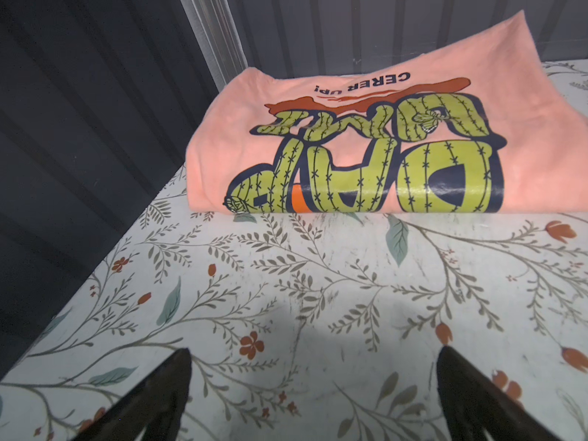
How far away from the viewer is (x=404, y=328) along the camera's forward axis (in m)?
0.133

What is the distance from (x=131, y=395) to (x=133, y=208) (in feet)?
0.965

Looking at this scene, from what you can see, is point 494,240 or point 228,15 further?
point 228,15

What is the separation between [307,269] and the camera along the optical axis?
0.559 feet

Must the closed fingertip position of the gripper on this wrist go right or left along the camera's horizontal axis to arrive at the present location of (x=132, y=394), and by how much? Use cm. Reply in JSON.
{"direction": "left", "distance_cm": 5.2}

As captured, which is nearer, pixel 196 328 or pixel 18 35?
pixel 196 328

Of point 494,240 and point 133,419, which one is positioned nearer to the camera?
point 133,419

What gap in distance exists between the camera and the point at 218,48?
15.91 inches

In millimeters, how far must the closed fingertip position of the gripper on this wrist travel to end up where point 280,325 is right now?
59

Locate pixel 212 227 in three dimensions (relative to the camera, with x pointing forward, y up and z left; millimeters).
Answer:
(218, -6, 68)

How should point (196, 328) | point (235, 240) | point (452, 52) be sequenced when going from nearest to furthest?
point (196, 328) → point (235, 240) → point (452, 52)

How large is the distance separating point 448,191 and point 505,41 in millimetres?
179

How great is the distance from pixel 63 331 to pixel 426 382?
0.237 meters

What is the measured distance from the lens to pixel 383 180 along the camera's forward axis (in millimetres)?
166

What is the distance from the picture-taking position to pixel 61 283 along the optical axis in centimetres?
26.1

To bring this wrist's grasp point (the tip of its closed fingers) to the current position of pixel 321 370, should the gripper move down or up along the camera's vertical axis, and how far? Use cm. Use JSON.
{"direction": "down", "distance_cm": 2.4}

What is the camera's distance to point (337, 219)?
0.630ft

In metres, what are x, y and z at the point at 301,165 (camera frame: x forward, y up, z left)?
(0.185, 0.038, -0.006)

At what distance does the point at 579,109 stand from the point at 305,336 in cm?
30.3

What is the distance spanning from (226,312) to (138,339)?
59mm

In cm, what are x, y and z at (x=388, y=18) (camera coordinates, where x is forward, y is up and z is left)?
(32.0, 25.1, -12.6)

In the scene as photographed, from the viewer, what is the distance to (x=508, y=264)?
5.49 inches

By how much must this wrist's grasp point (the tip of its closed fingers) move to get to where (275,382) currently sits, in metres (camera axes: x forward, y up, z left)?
(0.039, -0.030, 0.016)

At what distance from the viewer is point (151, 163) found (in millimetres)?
337

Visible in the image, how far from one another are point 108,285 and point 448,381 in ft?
0.758

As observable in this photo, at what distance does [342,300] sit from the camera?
15.1 centimetres

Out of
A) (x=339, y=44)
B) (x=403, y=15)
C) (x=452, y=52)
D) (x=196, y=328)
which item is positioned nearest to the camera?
(x=196, y=328)
